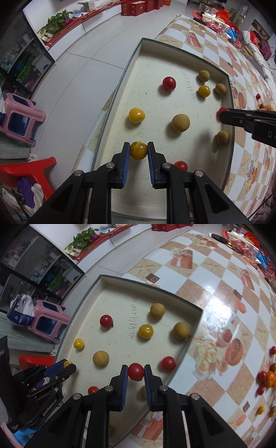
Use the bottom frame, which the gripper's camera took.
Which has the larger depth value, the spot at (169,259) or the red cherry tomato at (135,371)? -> the spot at (169,259)
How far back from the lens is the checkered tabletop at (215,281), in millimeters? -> 155 millimeters
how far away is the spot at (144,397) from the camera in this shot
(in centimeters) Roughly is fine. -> 14 centimeters
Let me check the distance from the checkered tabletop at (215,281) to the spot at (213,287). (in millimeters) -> 24 millimeters
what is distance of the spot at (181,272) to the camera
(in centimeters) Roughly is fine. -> 18 centimeters
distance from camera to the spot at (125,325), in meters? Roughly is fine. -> 0.18 meters
